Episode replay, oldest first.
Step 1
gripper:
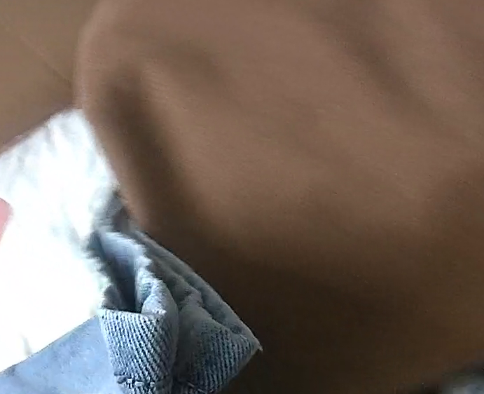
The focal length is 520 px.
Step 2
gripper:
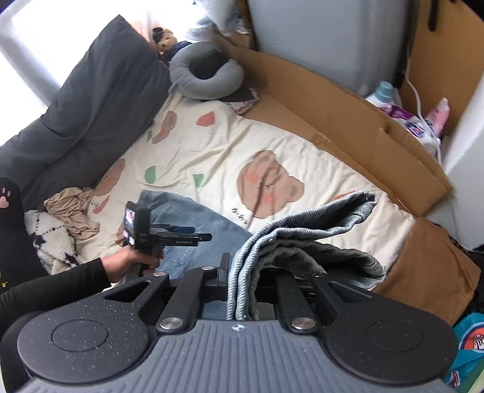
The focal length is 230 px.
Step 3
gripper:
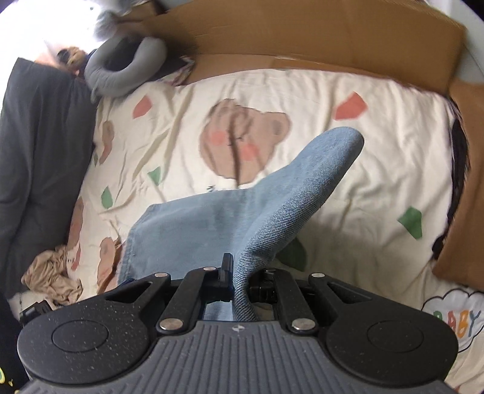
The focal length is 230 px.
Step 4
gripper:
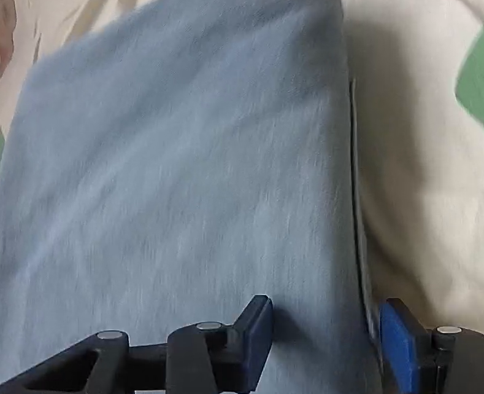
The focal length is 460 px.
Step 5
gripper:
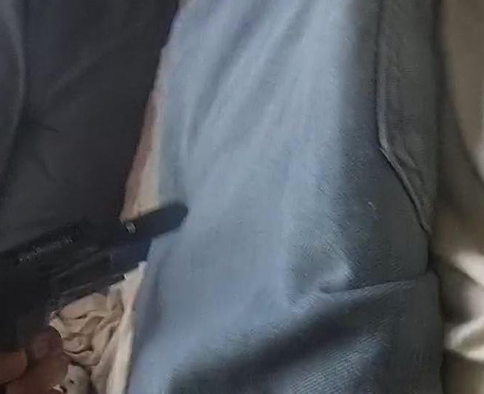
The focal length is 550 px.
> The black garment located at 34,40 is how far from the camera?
29.7 inches
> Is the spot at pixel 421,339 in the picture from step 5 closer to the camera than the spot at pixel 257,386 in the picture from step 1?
yes
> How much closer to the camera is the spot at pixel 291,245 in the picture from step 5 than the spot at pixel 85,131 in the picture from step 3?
16.6 inches
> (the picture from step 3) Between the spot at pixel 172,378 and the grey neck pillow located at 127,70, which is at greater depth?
the grey neck pillow located at 127,70
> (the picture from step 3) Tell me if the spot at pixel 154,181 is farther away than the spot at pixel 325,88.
yes
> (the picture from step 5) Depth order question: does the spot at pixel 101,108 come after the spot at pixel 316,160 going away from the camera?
yes
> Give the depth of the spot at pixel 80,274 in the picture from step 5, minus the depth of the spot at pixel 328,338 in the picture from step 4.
7.4 inches
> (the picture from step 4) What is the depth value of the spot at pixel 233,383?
3.7 inches
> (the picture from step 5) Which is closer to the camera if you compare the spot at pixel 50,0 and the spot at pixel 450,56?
the spot at pixel 450,56
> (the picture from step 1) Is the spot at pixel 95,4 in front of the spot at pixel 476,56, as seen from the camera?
no
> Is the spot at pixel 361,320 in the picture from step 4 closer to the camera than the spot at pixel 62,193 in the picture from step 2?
yes
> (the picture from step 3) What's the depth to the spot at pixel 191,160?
18.8 inches
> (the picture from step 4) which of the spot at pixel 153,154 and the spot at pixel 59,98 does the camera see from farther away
the spot at pixel 59,98
